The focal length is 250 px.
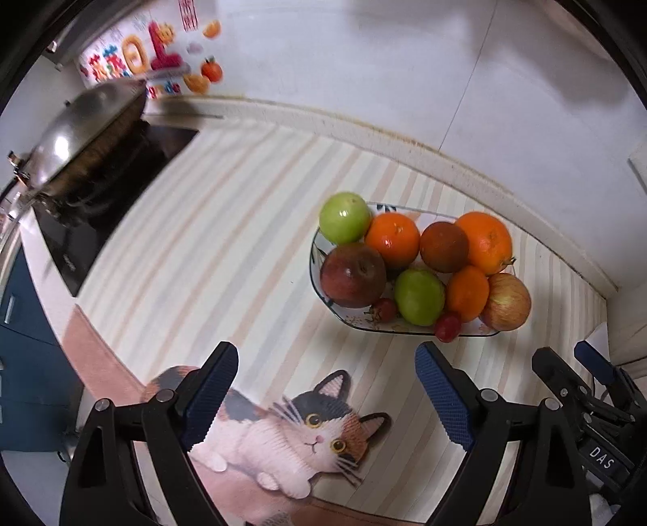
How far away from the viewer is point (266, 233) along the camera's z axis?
0.308 m

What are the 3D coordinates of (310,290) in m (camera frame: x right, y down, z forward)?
(-0.016, 0.018, 0.281)

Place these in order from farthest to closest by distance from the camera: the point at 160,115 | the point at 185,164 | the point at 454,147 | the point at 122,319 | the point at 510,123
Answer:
the point at 160,115 > the point at 185,164 > the point at 454,147 > the point at 122,319 > the point at 510,123

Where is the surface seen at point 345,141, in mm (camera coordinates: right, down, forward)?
(34, -226, 377)

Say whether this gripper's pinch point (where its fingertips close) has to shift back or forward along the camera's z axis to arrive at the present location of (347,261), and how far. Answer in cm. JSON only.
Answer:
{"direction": "forward", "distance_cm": 9.2}

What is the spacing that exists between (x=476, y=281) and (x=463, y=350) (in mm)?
92

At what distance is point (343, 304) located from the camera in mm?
241

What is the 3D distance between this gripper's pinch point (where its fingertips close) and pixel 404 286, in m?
0.132

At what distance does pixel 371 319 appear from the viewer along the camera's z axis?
250 mm

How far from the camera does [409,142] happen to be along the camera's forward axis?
0.330 meters

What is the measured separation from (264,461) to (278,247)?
0.252 m

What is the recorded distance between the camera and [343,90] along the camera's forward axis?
0.980 feet

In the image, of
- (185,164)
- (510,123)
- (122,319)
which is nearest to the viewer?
(510,123)

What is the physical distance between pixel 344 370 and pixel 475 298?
0.156m

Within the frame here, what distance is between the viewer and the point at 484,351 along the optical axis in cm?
25.6

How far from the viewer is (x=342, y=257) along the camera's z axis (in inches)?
8.89

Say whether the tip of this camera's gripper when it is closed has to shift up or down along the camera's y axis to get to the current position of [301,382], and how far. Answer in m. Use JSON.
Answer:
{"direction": "down", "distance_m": 0.079}

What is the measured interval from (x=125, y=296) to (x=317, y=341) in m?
0.277

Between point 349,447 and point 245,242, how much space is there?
27.1 cm

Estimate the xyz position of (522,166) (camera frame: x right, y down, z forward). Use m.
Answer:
(0.292, -0.160, 0.255)

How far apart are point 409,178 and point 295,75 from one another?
25.0 centimetres

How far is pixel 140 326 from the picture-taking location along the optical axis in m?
0.253

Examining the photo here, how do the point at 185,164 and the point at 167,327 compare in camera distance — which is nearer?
the point at 167,327

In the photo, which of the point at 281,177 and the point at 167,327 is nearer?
the point at 167,327

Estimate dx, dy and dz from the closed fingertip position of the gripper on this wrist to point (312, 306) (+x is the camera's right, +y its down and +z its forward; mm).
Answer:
(-14, 0, 144)

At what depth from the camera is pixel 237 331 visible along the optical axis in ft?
0.854

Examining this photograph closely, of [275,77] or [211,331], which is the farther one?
[275,77]
